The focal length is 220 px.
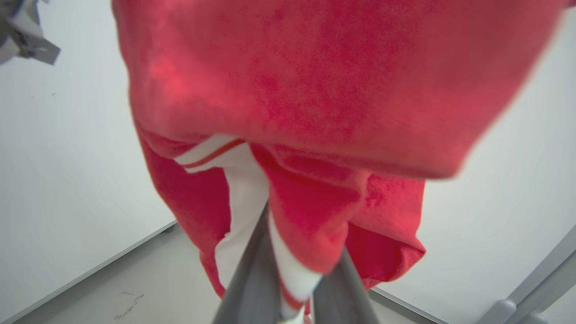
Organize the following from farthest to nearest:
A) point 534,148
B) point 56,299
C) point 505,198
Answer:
point 56,299 > point 505,198 > point 534,148

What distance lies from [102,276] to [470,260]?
982mm

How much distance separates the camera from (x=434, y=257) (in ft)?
1.81

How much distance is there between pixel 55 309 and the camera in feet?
1.68

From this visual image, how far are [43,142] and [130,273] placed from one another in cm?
45.0

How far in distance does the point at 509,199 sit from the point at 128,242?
3.095 ft

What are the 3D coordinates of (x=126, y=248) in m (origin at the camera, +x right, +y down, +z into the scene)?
(-0.454, 0.246, 0.612)

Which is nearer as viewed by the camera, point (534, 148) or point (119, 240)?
point (534, 148)

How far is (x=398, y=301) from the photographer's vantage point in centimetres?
63.9

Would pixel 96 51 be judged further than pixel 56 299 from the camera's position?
No

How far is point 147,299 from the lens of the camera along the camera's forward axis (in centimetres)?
58.5

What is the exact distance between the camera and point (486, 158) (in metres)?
0.44

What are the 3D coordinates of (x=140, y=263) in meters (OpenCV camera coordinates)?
(-0.457, 0.317, 0.674)

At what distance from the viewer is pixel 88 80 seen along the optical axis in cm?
40.9

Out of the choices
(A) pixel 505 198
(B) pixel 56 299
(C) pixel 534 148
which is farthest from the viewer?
(B) pixel 56 299

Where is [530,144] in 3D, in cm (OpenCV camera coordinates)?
(46.7, -3.3, 40.3)

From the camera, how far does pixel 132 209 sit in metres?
0.59

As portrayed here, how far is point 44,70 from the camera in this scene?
1.144ft

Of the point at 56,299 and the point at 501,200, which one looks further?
the point at 56,299

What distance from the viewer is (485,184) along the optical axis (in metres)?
0.46

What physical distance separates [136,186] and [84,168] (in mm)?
137

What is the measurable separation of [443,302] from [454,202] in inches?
11.80

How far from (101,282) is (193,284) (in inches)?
9.89
